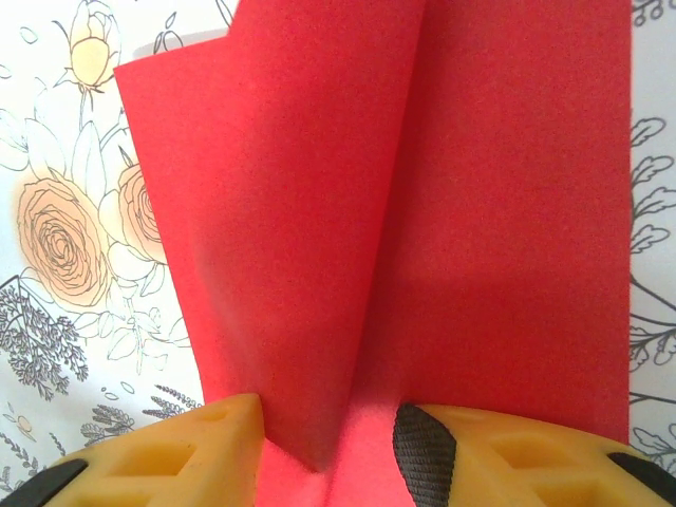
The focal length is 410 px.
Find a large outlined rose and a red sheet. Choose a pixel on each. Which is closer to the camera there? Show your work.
Large outlined rose: at (61, 232), depth ≈ 11.7 cm
Red sheet: at (388, 182), depth ≈ 7.3 cm
Depths: 7.3 < 11.7
Closer to the camera: red sheet
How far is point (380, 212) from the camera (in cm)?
7.5
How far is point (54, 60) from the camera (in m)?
0.10
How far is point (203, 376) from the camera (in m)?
0.11
